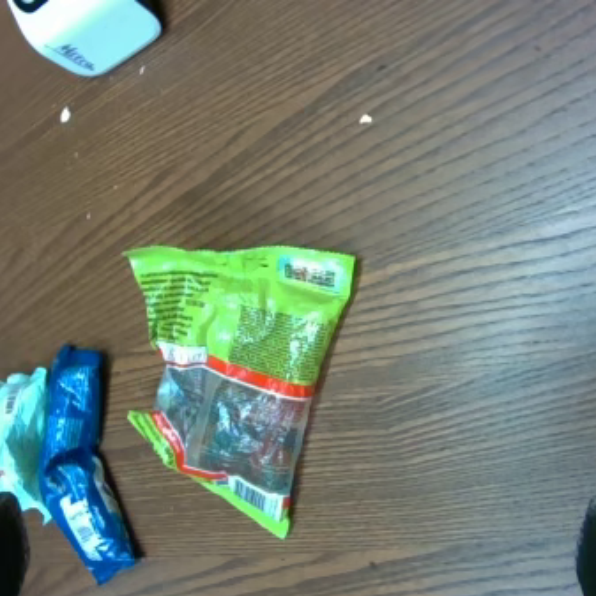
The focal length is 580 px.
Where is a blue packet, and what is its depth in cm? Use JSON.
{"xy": [78, 496], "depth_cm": 44.4}
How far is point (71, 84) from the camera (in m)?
0.473
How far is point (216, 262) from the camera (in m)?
0.357
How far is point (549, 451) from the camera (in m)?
0.297
